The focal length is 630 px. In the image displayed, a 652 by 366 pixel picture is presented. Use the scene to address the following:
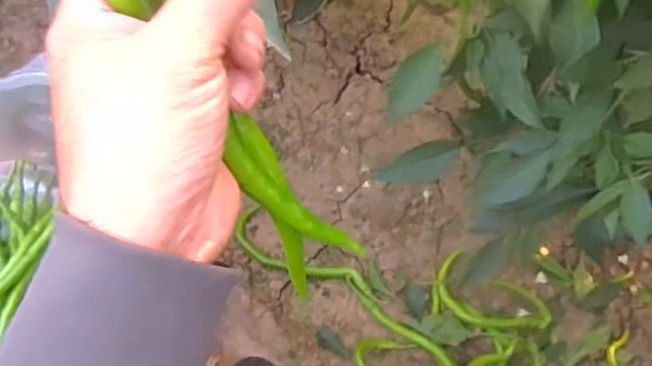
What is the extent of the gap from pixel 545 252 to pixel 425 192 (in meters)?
0.189

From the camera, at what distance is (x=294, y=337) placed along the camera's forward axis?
82.6 centimetres

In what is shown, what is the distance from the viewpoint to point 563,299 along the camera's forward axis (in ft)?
2.898

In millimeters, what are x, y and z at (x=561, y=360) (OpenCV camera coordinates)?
(318, 239, 843)

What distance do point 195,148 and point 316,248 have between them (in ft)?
2.287

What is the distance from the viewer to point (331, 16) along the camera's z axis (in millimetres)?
1052

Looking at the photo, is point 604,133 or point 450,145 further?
point 450,145

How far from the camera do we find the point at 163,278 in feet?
0.715

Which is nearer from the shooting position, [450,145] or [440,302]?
[450,145]

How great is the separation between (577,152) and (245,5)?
365 millimetres

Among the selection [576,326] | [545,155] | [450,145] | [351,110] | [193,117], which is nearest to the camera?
[193,117]

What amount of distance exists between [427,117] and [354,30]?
0.205 m

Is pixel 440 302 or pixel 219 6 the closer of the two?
pixel 219 6

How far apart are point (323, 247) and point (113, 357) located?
69.5cm

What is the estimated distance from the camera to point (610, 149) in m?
0.515

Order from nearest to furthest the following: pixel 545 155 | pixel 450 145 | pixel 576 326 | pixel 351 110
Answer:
1. pixel 545 155
2. pixel 450 145
3. pixel 576 326
4. pixel 351 110

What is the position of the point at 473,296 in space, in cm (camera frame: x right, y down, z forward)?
(20.9, 16.1, 88.5)

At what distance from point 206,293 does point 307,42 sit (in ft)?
2.745

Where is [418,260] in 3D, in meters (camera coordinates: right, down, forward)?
(0.135, 0.113, 0.910)

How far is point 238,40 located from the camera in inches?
9.51

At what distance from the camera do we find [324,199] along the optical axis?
0.938 metres

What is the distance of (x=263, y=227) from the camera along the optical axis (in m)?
0.918

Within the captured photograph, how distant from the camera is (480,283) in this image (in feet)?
2.867
